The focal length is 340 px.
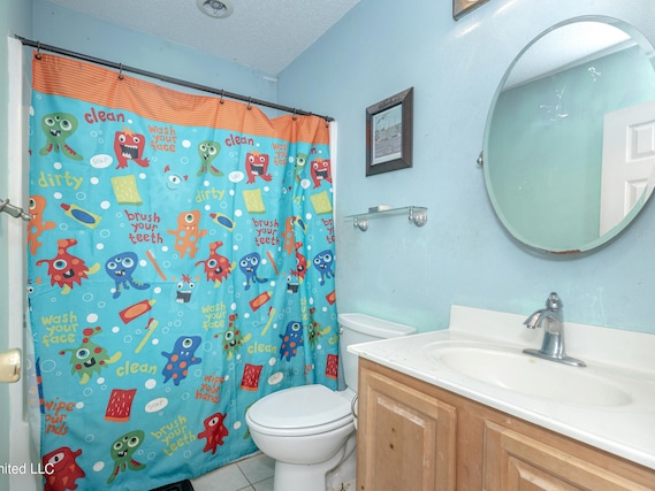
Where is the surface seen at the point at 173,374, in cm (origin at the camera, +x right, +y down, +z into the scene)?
(-73, 61, 160)

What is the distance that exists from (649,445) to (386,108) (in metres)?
1.47

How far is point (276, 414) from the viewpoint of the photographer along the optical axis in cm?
137

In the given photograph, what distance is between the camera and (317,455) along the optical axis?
135 centimetres

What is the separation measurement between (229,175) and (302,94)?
91 centimetres

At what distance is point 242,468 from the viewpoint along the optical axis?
1.75 m

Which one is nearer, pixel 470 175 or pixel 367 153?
pixel 470 175

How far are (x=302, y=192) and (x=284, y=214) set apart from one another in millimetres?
160

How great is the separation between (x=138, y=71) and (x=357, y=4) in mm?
1178

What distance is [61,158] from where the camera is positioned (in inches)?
54.2

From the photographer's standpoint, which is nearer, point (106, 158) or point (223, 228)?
point (106, 158)

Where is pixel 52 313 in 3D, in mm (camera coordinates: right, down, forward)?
(-1107, 273, 1352)

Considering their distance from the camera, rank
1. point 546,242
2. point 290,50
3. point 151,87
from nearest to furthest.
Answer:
point 546,242
point 151,87
point 290,50

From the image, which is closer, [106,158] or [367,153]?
[106,158]

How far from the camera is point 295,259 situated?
1.93 m

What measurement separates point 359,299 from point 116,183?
1.27m

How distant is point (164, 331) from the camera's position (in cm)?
158

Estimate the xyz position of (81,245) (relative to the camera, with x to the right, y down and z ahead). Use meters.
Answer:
(-1.03, 0.00, 1.41)

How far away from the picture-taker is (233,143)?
1.76 m

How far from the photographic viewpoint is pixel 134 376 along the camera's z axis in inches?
59.5

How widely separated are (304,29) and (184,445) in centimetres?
236

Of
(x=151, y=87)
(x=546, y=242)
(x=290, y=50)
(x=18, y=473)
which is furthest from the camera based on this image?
(x=290, y=50)

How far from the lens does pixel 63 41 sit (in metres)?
1.85
